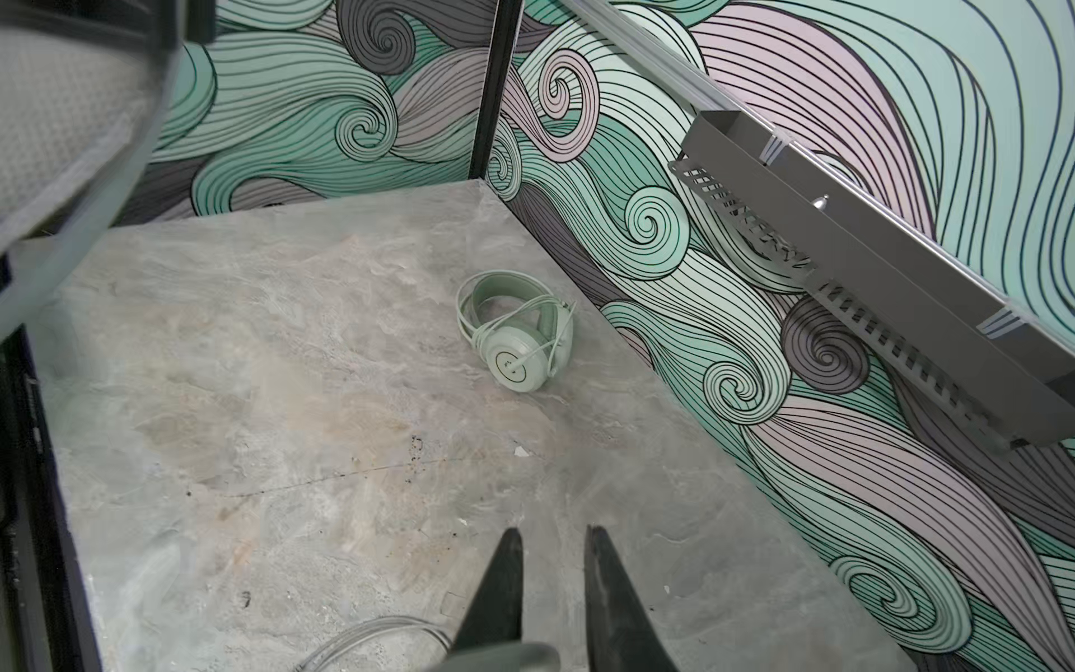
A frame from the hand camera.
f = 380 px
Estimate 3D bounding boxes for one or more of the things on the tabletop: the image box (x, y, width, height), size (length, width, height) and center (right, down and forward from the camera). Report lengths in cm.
- light green headphones: [456, 270, 120, 122], [23.1, 14.6, 12.3], [-3.7, -2.9, 59.8] cm

